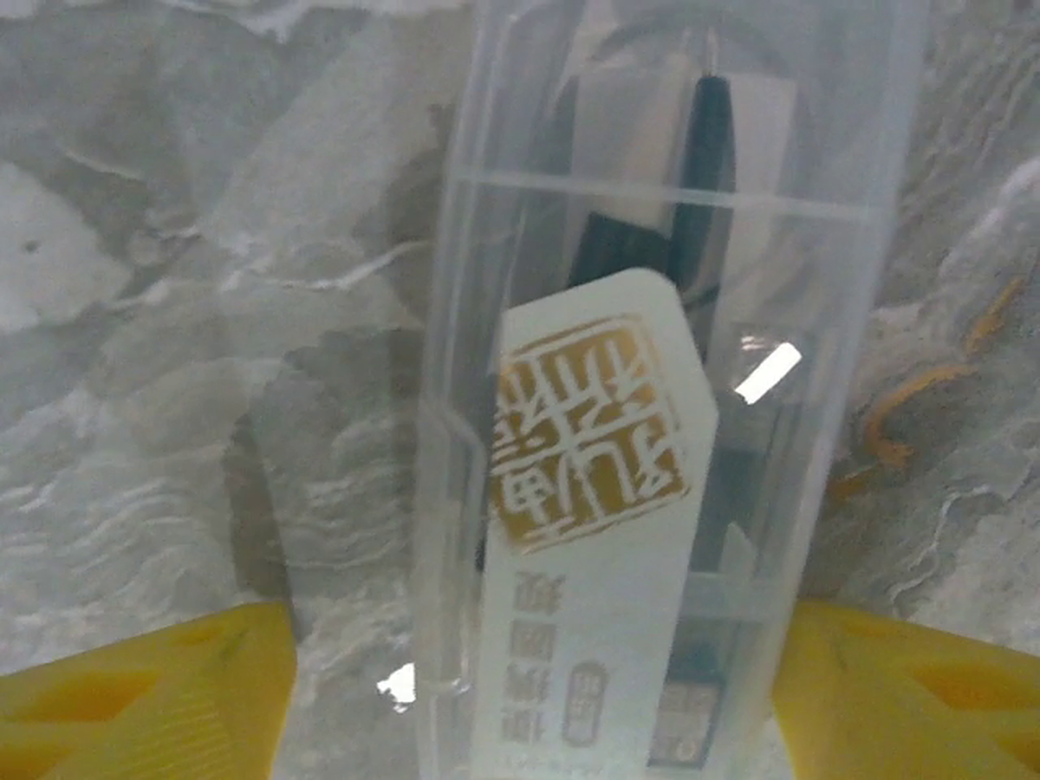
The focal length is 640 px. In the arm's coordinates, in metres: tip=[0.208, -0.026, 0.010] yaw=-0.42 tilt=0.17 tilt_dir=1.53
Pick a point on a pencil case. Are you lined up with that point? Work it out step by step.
Pencil case: pixel (650, 408)
Where the gripper would land: (530, 630)
Offset right in the picture ≈ 0.014 m
Offset up in the picture ≈ 0.039 m
Picture right, in the arm's axes = (cos(yaw), sin(yaw)) = (cos(-0.42), sin(-0.42)) = (0.913, -0.408)
Picture up, in the arm's axes = (-sin(yaw), cos(yaw)) = (0.408, 0.913)
Move = offset right × picture right + offset up × picture up = 0.014 × (0.913, -0.408) + 0.039 × (0.408, 0.913) = (0.029, 0.030) m
New position = tip + move = (0.208, -0.026) + (0.029, 0.030) = (0.237, 0.004) m
Length of the move = √(0.029² + 0.030²) = 0.042 m
Lined up (within 0.02 m)? 0.042 ≥ 0.02, so no
